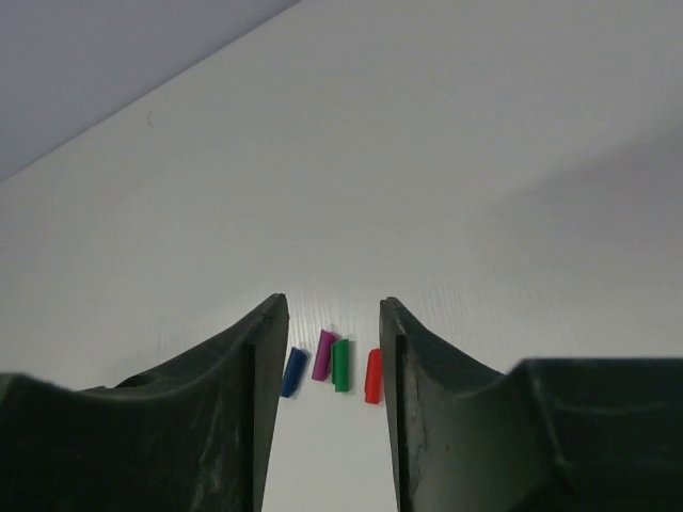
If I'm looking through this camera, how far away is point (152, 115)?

In this image, the depth of point (152, 115) is roughly 59.3 centimeters.

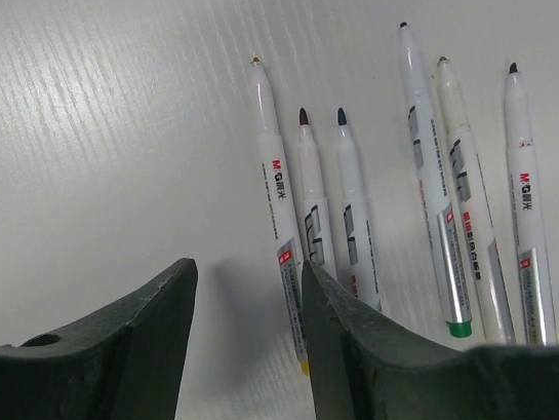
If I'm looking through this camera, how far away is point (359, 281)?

In this image, the depth of point (359, 281) is roughly 16.5 centimeters.

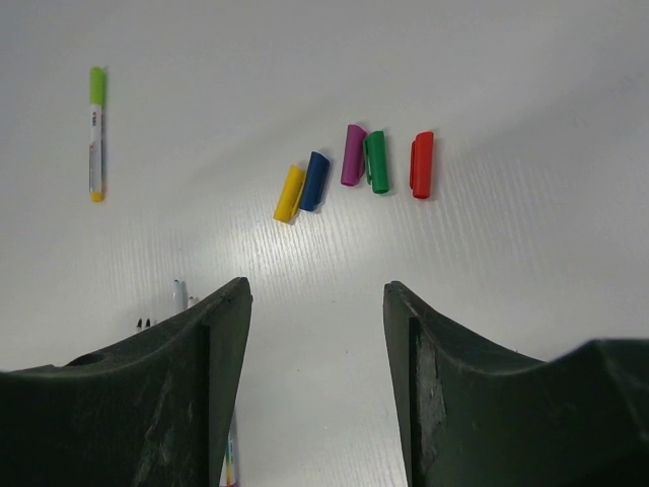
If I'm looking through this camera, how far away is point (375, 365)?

In this image, the depth of point (375, 365) is roughly 25.1 centimeters.

